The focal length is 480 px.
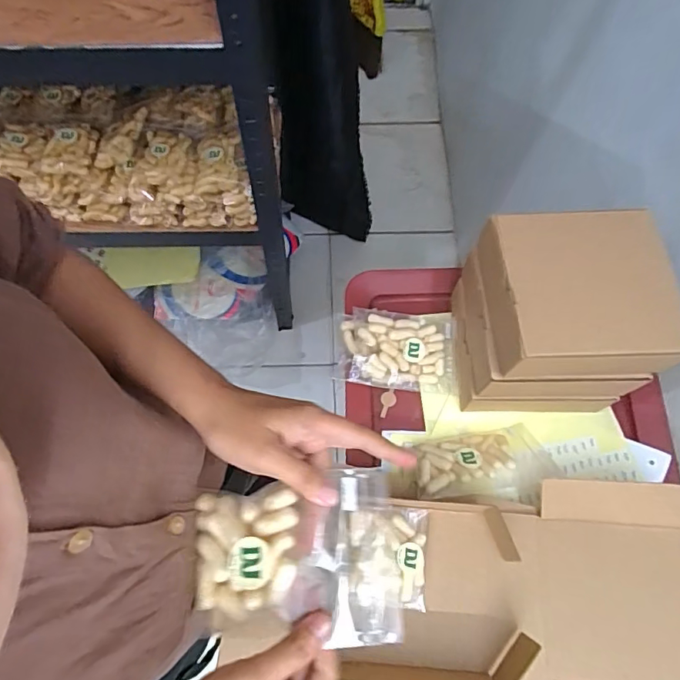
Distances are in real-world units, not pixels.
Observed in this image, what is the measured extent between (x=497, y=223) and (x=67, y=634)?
457mm

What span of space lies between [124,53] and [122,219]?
36.7cm

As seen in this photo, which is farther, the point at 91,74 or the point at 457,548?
the point at 91,74

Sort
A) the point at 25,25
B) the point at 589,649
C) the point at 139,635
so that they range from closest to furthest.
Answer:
the point at 139,635, the point at 589,649, the point at 25,25

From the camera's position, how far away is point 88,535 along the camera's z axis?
0.212 meters

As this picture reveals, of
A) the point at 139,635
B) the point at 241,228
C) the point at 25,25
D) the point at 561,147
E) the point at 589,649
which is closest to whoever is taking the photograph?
the point at 139,635

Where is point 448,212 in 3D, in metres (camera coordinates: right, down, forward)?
(0.335, -0.396, 1.553)

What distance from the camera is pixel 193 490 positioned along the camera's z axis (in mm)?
323

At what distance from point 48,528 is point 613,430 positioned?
0.590 meters

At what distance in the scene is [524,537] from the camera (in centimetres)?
51.1

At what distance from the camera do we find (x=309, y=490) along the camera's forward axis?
0.932ft

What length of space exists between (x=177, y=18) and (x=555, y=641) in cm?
77.5

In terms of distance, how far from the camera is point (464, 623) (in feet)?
1.585

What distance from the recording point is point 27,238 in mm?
315

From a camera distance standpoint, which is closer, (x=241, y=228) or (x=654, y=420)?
(x=654, y=420)

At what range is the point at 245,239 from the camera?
3.054 feet

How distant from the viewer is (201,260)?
1298mm

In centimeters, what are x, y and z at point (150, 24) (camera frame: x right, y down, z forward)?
(-22.1, -36.5, 56.6)

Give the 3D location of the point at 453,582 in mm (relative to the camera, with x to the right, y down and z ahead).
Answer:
(119, 255, 500)

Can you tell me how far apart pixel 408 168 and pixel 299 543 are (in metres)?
1.548

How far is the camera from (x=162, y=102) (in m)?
0.887

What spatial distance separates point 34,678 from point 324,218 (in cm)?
137.4

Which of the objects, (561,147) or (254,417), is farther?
(561,147)
